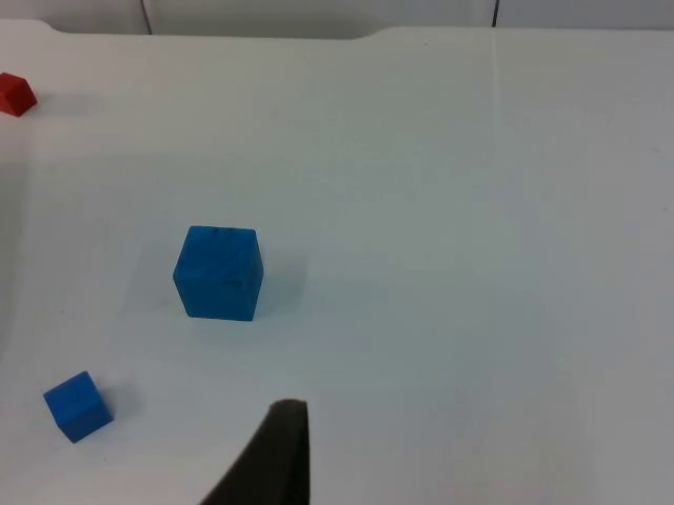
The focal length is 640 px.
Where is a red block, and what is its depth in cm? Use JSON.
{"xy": [17, 99], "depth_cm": 63.8}
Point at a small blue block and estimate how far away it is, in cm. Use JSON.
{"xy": [218, 273], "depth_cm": 43.9}
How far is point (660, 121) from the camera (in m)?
0.599
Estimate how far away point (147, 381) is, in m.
0.443
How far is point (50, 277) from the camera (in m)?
0.508
